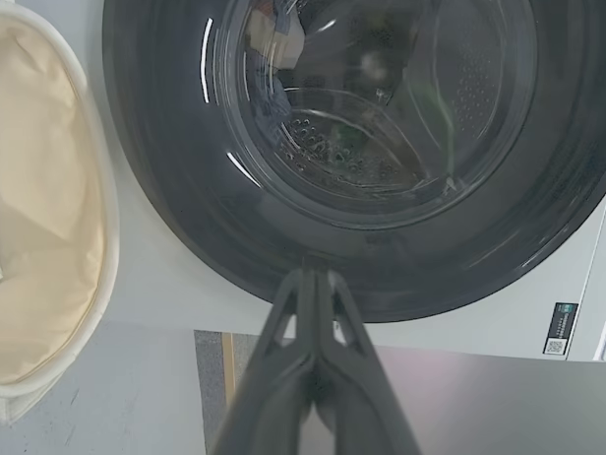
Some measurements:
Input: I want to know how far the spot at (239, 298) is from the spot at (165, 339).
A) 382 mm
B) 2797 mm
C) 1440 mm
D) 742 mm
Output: D) 742 mm
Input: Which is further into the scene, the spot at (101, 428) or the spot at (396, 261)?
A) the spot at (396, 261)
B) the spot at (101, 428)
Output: B) the spot at (101, 428)
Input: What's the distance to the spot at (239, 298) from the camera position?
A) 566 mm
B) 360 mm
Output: A) 566 mm
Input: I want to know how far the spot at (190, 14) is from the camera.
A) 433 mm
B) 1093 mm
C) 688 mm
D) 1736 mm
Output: A) 433 mm
